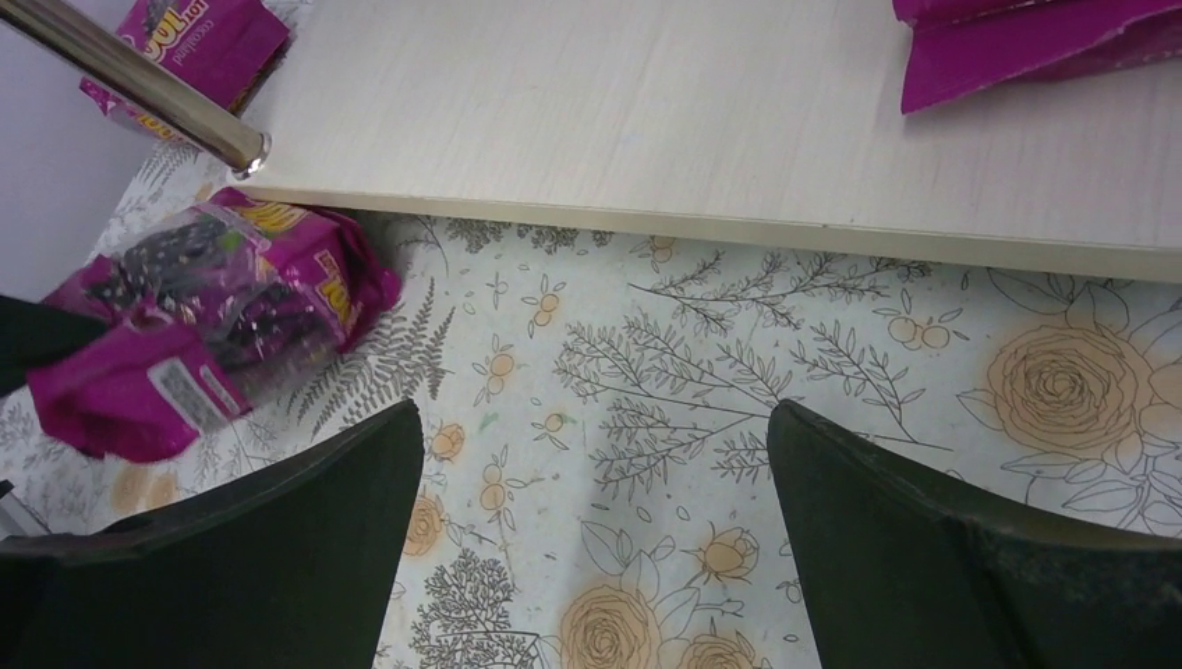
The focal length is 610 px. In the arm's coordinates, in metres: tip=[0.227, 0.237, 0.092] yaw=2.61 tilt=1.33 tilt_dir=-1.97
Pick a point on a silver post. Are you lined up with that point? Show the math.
Silver post: at (112, 70)
Going straight down, the gripper lands at: (707, 478)
Gap right in the picture: about -0.218 m
Gap up in the picture: about 0.180 m
Picture right, in the arm's axes = (cos(yaw), sin(yaw)) = (cos(2.61), sin(2.61)) = (-0.862, 0.507)
Picture up, in the arm's axes = (-sin(yaw), cos(yaw)) = (-0.507, -0.862)
Move = gap right * picture right + gap up * picture up = -0.218 * (-0.862, 0.507) + 0.180 * (-0.507, -0.862) = (0.097, -0.266) m
Goal = tip + move = (0.227, 0.237) + (0.097, -0.266) = (0.324, -0.029) m
Distance to move = sqrt(0.097^2 + (-0.266)^2) = 0.283 m
Lined up (within 0.02 m)? 0.283 >= 0.02, so no
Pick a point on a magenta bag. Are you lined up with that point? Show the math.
Magenta bag: at (252, 289)
Going straight down, the gripper lands at: (707, 478)
Gap right in the picture: about -0.198 m
Gap up in the picture: about 0.097 m
Picture right, in the arm's axes = (cos(yaw), sin(yaw)) = (cos(2.61), sin(2.61)) = (-0.862, 0.507)
Picture up, in the arm's axes = (-sin(yaw), cos(yaw)) = (-0.507, -0.862)
Move = gap right * picture right + gap up * picture up = -0.198 * (-0.862, 0.507) + 0.097 * (-0.507, -0.862) = (0.121, -0.184) m
Goal = tip + move = (0.227, 0.237) + (0.121, -0.184) = (0.348, 0.053) m
Distance to move = sqrt(0.121^2 + (-0.184)^2) = 0.220 m
Lined up (within 0.02 m)? 0.220 >= 0.02, so no
